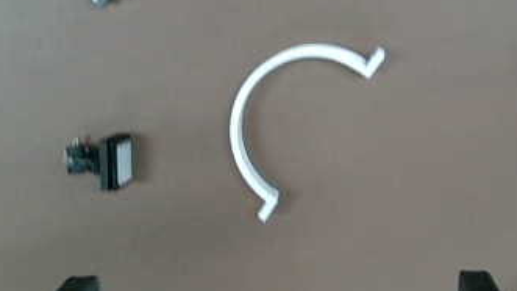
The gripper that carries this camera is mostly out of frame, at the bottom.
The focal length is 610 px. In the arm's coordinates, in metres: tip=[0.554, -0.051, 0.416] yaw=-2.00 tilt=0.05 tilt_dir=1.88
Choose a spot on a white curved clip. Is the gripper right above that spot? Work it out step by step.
White curved clip: pixel (317, 50)
Going straight down, the gripper lands at: (326, 68)
Gap right in the picture: about -0.008 m
Gap up in the picture: about 0.017 m
Picture right, in the arm's axes = (cos(yaw), sin(yaw)) = (cos(-2.00), sin(-2.00)) = (-0.416, -0.909)
Picture up, in the arm's axes = (-sin(yaw), cos(yaw)) = (0.909, -0.416)
Move = gap right * picture right + gap up * picture up = -0.008 * (-0.416, -0.909) + 0.017 * (0.909, -0.416) = (0.019, 0.000) m
New position = tip + move = (0.554, -0.051) + (0.019, 0.000) = (0.573, -0.051) m
Length of the move = sqrt(0.019^2 + 0.000^2) = 0.019 m
Lined up (within 0.02 m)? 0.019 < 0.02, so yes
